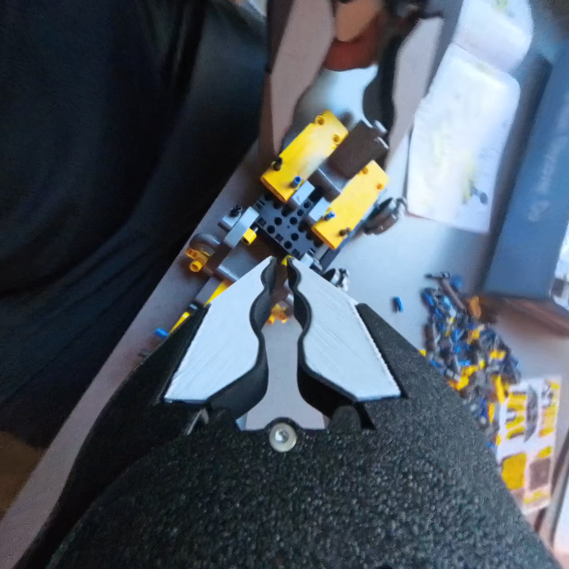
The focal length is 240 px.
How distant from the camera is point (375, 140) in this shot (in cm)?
14.3

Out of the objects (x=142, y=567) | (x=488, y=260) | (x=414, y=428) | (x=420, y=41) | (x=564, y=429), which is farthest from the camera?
(x=564, y=429)

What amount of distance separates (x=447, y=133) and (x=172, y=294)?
30.6 cm

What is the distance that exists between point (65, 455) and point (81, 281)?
14.0 centimetres

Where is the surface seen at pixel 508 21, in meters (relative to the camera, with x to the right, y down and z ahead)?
(0.231, -0.272, 0.247)

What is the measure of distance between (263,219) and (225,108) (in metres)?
0.17

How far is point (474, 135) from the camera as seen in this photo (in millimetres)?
259

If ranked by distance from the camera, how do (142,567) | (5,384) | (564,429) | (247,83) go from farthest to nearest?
(564,429), (247,83), (5,384), (142,567)

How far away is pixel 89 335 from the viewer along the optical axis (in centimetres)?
23.0

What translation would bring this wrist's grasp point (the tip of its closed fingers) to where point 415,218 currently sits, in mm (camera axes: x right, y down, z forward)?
(134, -53, 91)

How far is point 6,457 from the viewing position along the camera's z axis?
0.68 m

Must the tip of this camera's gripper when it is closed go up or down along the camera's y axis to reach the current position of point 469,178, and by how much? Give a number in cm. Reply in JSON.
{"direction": "up", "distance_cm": 10.2}

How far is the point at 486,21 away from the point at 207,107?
0.29m

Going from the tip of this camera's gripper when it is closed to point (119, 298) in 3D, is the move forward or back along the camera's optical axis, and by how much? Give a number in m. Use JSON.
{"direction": "forward", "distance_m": 0.087}

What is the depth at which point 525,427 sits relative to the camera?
32.0 centimetres

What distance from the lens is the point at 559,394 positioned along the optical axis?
342mm

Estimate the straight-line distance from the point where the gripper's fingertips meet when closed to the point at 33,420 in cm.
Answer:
28.3

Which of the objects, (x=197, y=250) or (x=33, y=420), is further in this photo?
(x=33, y=420)

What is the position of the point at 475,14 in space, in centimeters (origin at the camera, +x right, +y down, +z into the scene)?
(18.6, -26.4, 23.3)

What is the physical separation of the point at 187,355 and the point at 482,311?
33.1cm

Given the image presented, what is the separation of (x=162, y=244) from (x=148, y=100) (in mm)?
124

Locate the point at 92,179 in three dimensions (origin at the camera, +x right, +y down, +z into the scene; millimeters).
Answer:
(-142, -78, 176)

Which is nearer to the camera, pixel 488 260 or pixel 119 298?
pixel 119 298

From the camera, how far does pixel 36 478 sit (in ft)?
0.50

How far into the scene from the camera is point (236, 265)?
186 millimetres

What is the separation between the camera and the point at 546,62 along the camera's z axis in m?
0.29

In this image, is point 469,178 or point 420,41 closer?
point 420,41
